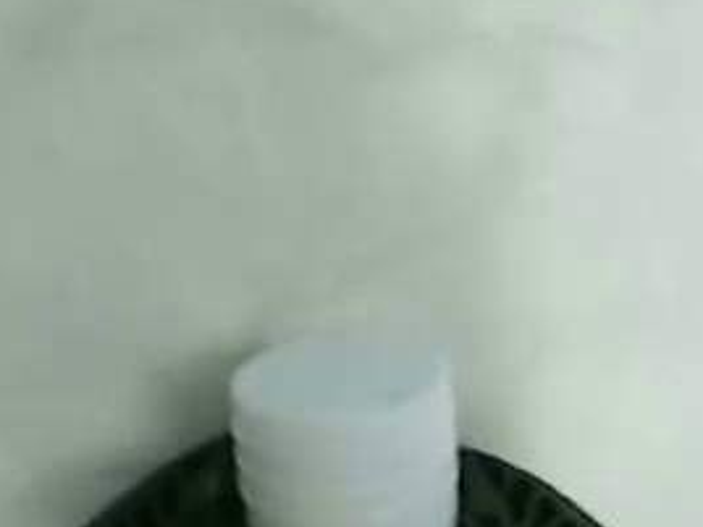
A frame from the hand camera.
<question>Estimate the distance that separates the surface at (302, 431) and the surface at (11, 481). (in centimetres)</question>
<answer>about 4.5 centimetres</answer>
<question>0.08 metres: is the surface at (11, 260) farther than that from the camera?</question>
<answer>yes</answer>
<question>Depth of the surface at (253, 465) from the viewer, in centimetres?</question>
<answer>about 11.8 centimetres</answer>
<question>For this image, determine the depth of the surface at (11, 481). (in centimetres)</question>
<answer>about 14.0 centimetres</answer>
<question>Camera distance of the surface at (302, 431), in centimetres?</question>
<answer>about 11.3 centimetres</answer>
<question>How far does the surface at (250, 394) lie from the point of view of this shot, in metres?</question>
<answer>about 0.117 metres</answer>
